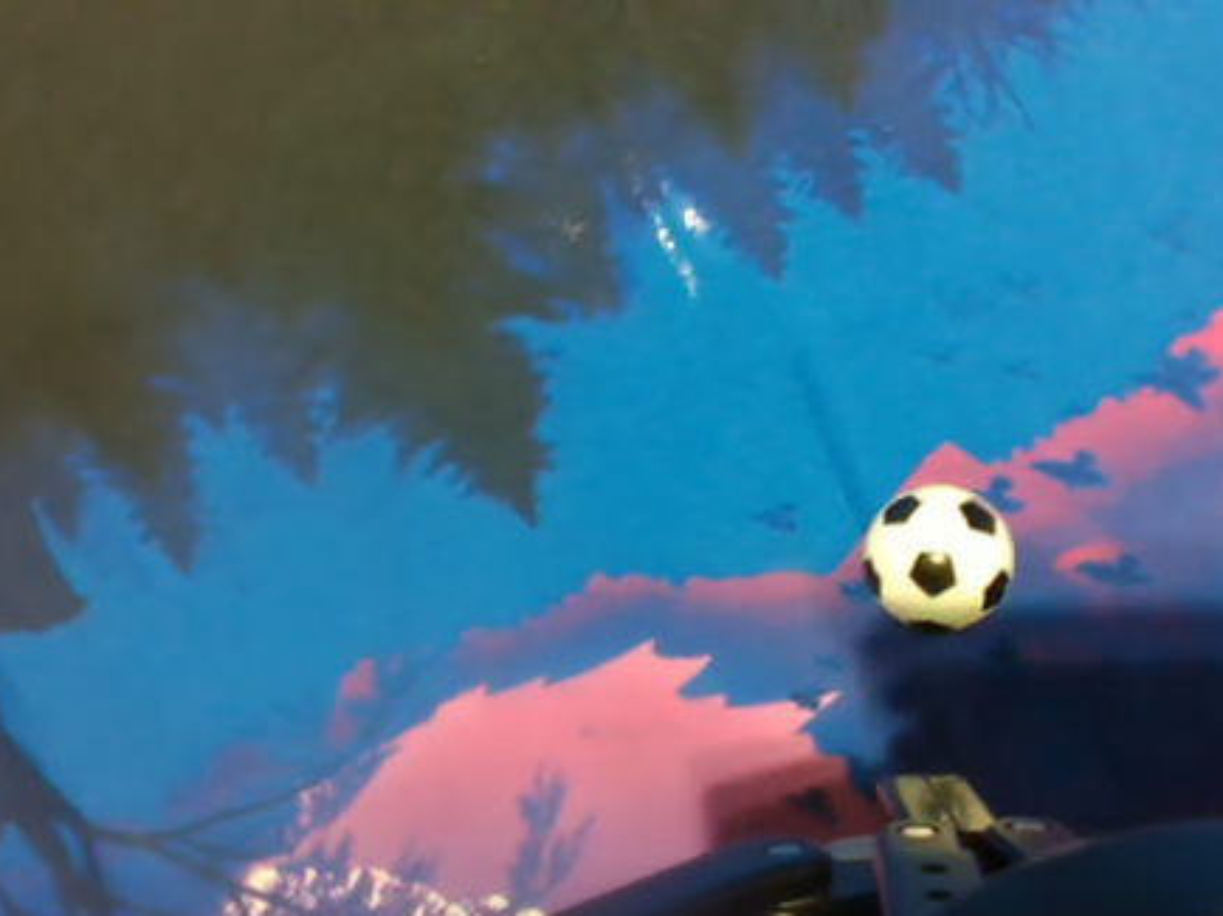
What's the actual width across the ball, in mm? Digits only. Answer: 34
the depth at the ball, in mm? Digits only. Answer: 291
